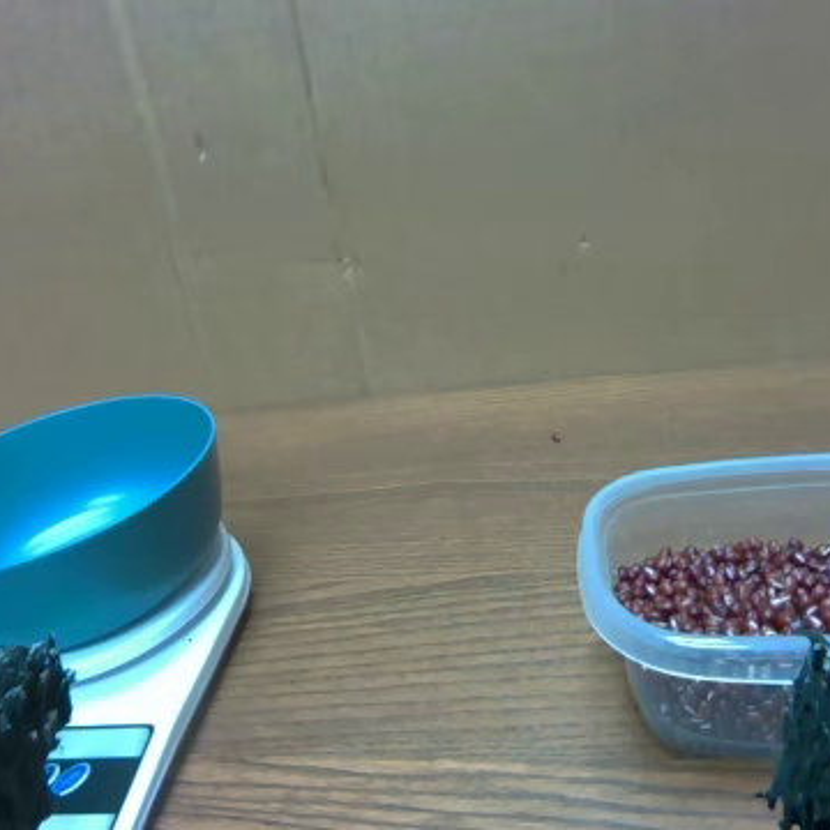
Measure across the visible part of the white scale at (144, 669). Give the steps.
Actual size: about 6.4 cm
Edge pixels: (72, 650), (197, 708)
Size in the image = sqrt((197 - 72)^2 + (708 - 650)^2) = 138 px
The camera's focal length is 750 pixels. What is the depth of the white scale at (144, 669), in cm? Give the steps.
Distance from the camera = focal length * actual size / size in the image = 750 * 6.4 / 138 = 34.8 cm
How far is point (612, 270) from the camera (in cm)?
58.6
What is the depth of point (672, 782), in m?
0.28
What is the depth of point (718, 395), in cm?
55.7
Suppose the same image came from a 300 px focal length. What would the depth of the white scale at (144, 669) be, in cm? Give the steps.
Distance from the camera = focal length * actual size / size in the image = 300 * 6.4 / 138 = 13.9 cm
